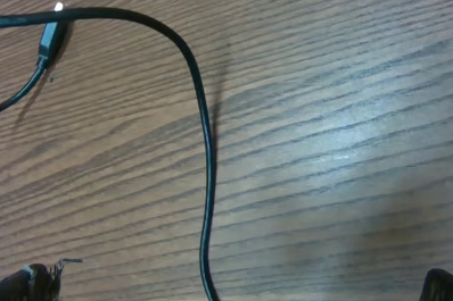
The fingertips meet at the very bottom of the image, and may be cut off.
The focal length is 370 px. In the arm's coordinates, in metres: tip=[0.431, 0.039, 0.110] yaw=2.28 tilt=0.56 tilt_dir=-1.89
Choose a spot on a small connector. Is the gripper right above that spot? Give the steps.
Small connector: at (56, 40)
Where the gripper would land: (308, 222)
Error right in the image ≈ -0.179 m
Error up in the image ≈ 0.121 m
Image right, in the arm's axes = (cos(yaw), sin(yaw)) = (cos(2.28), sin(2.28)) = (-0.651, 0.759)
Image up, in the arm's axes = (-sin(yaw), cos(yaw)) = (-0.759, -0.651)
Move = error right × image right + error up × image up = -0.179 × (-0.651, 0.759) + 0.121 × (-0.759, -0.651) = (0.025, -0.215) m
Target = tip + move = (0.431, 0.039) + (0.025, -0.215) = (0.456, -0.176) m
Length of the move = √(0.025² + (-0.215)²) = 0.216 m
Lined up (within 0.02 m)? 0.216 ≥ 0.02, so no
